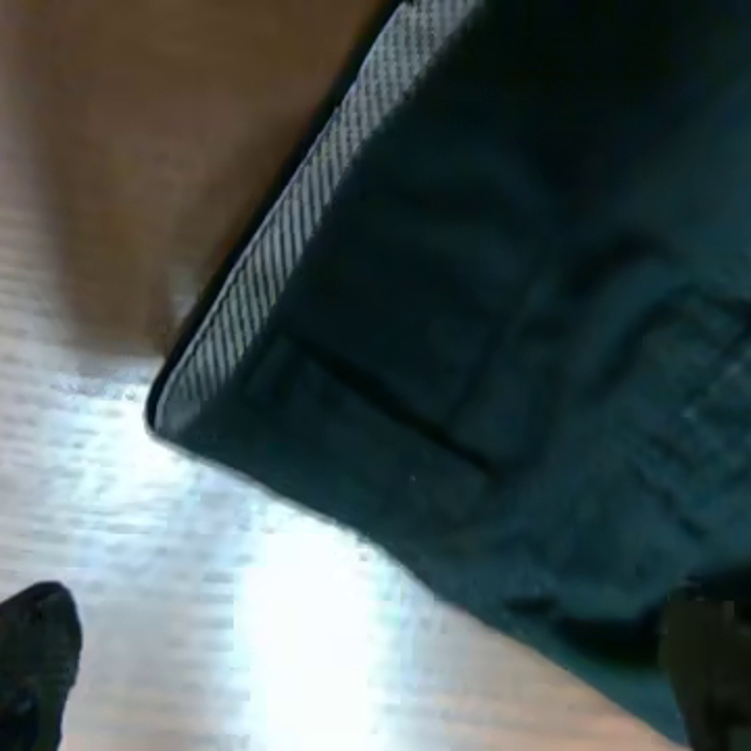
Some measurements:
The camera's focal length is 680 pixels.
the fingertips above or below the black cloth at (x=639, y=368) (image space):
Below.
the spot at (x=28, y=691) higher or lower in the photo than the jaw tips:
Lower.
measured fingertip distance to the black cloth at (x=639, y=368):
92 millimetres.
